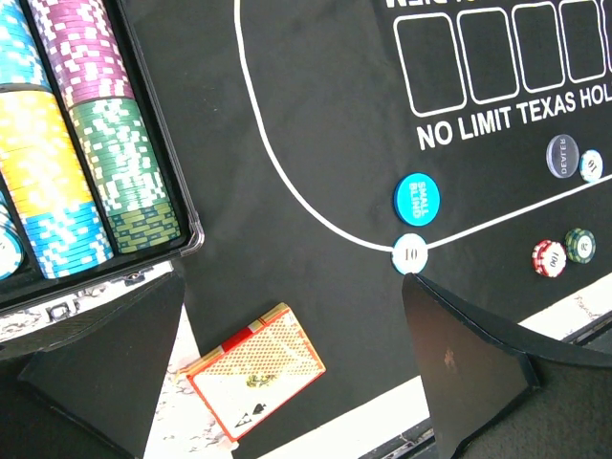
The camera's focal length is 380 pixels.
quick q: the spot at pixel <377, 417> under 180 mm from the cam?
no

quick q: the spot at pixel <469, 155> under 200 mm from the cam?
no

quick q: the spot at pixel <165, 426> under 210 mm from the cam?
no

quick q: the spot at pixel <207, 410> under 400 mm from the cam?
yes

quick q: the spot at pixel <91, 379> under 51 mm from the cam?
no

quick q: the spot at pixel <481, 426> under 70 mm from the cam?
no

